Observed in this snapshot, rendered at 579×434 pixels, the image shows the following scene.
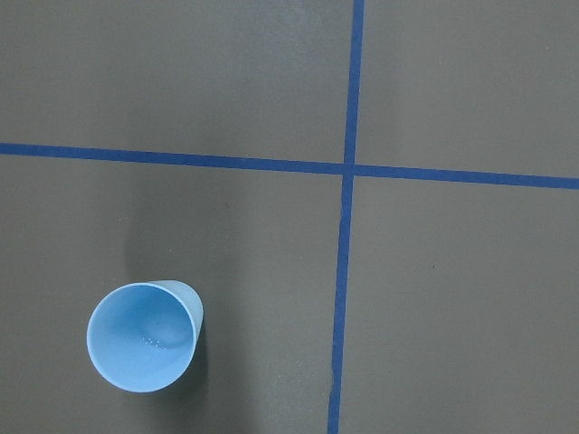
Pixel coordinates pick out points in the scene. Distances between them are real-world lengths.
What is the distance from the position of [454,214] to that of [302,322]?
169 millimetres

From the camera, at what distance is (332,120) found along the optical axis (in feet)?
1.236

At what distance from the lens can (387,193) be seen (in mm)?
378

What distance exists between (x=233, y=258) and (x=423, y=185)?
0.603ft

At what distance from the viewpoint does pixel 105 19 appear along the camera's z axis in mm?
373

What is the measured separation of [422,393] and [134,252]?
29.0 centimetres

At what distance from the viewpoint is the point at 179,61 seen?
374 mm

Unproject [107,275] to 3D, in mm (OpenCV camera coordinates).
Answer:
(-163, 53, 373)

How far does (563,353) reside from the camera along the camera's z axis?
38.1 centimetres

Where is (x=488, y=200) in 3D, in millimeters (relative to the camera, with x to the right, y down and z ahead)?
(180, -14, 380)

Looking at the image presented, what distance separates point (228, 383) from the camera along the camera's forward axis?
1.230ft

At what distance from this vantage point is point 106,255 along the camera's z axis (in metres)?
0.373

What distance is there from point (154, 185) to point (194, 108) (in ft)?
0.255

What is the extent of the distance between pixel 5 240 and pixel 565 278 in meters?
0.508

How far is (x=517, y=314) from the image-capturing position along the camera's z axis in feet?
1.246

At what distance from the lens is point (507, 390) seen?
1.245 ft

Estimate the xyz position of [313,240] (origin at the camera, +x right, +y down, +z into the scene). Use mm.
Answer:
(21, 22, 376)

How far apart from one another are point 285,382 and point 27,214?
27.5 cm
